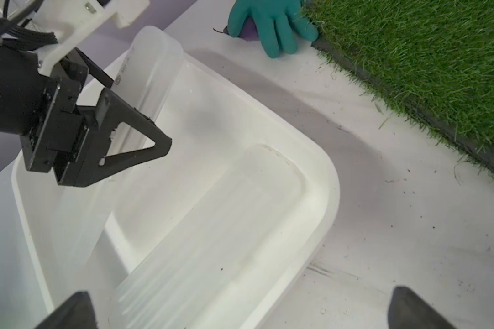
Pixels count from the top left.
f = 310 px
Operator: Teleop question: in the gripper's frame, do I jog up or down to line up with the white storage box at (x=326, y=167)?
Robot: down
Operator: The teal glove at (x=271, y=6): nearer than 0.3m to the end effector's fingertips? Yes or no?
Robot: no
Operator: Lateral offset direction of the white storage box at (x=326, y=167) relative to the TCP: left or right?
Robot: right
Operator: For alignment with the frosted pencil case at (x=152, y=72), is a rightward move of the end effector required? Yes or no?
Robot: no
